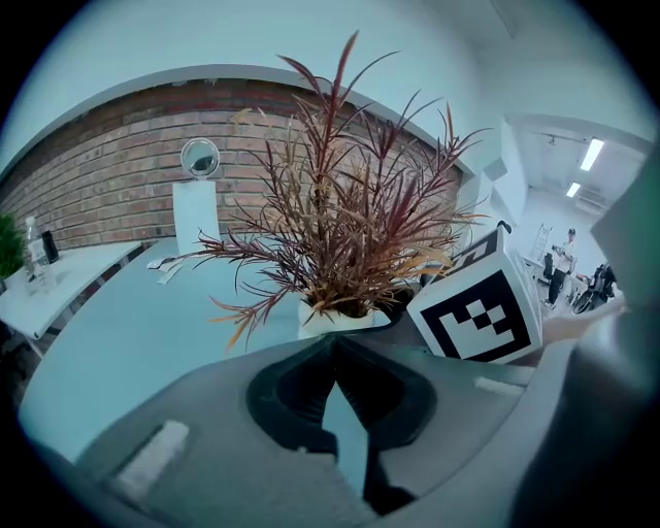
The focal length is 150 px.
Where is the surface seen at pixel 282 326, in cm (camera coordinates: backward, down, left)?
(-21.8, 9.6, 7.3)

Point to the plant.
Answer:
(345, 223)

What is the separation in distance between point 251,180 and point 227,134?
217 millimetres

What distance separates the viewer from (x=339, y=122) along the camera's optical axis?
57.4cm

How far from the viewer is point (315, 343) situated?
89 mm

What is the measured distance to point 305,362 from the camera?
71mm

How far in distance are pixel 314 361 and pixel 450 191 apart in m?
1.564

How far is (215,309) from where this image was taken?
0.724ft

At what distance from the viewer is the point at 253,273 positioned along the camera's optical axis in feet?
1.114

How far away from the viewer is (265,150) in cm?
52.3

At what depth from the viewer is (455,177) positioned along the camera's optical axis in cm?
102.9

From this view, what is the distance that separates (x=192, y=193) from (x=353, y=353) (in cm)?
51.3

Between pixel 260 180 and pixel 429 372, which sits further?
pixel 260 180

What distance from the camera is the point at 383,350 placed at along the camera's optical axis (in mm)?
79

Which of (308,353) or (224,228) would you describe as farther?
(224,228)

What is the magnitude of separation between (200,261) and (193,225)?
0.356 ft

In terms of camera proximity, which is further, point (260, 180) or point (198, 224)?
point (260, 180)

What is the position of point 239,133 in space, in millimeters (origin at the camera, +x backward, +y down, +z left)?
(-454, -506, 358)
